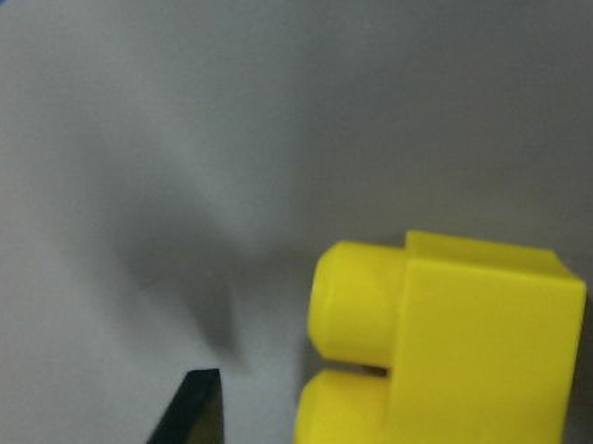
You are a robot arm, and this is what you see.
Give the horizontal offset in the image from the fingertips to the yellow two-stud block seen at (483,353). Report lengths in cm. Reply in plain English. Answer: The TCP must translate sideways to align with the yellow two-stud block seen at (483,353), by 0.9 centimeters to the right.
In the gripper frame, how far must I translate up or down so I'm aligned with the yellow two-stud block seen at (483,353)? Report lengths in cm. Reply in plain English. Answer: Measured in the wrist cam image, the yellow two-stud block seen at (483,353)'s vertical distance from the end effector's aim line is 2.0 centimeters up.
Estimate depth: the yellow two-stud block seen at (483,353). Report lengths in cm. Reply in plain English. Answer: The picture puts the yellow two-stud block seen at (483,353) at a depth of 12.6 centimeters.
